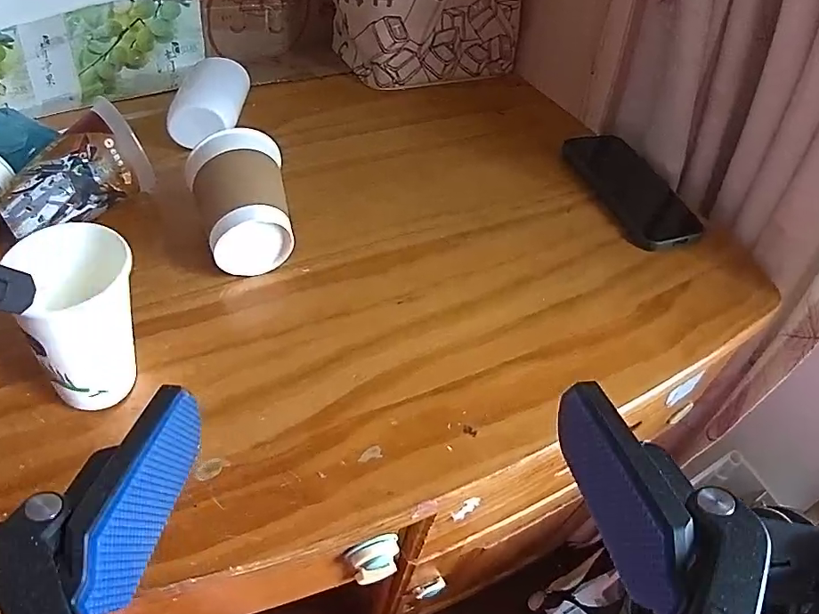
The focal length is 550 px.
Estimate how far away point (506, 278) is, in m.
0.38
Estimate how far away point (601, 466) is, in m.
0.09
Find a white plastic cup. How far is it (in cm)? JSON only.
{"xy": [78, 327], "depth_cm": 22.7}
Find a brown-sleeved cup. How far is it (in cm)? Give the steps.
Location: (237, 166)
Endpoints: (227, 129), (250, 274)
Size in the image = √((250 - 227)² + (274 - 129)²) = 147 px
Physical size ≈ 10.2 cm
Distance from the camera = focal length × physical size / size in the image = 550 × 10.2 / 147 = 38.2 cm
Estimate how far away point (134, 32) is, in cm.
55.1
